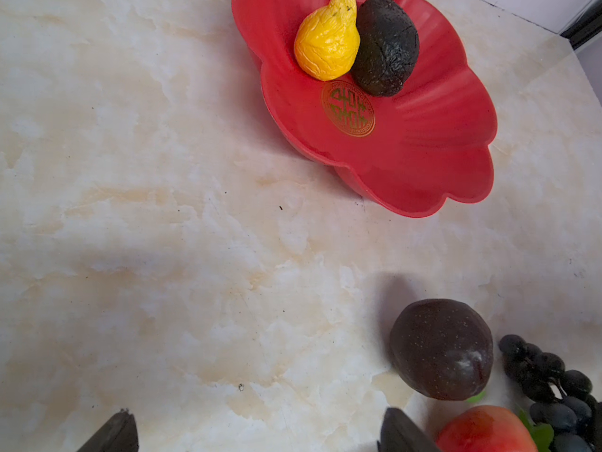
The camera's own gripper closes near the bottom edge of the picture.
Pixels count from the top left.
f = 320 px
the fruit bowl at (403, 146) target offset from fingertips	right: 14.4 cm; up: 3.3 cm; forward: 25.4 cm
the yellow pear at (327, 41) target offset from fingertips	right: 6.0 cm; up: 11.3 cm; forward: 23.9 cm
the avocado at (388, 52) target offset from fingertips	right: 11.6 cm; up: 10.6 cm; forward: 25.6 cm
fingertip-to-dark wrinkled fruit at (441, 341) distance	15.0 cm
